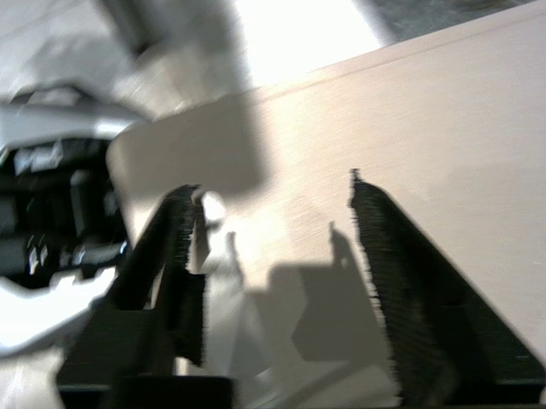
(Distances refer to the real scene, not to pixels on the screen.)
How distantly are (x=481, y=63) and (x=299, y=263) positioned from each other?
0.15 meters

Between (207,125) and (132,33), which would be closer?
(207,125)

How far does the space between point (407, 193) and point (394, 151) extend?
0.079ft

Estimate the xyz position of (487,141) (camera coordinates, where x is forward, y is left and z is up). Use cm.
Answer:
(21.3, -11.5, 3.4)

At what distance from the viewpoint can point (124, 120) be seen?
83.5 centimetres

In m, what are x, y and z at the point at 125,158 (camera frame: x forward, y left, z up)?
(0.203, 0.082, 0.026)

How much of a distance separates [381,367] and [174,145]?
0.16 meters

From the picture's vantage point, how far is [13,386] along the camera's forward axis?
3.139ft

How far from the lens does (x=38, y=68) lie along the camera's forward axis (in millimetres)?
1057

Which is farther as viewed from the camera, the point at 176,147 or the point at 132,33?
the point at 132,33

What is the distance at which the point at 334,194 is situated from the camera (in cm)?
20.6

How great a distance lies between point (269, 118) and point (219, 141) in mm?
30

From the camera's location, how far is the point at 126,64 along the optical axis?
1095mm

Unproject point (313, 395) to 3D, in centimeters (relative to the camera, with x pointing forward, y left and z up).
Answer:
(19.7, -2.1, -9.9)

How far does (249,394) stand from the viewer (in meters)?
0.20

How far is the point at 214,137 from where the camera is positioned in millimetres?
205

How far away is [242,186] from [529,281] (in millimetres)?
158

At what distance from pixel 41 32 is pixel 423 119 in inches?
48.98

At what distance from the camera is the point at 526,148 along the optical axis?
214 mm

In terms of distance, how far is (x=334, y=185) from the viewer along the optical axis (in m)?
0.21

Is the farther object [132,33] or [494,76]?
[132,33]
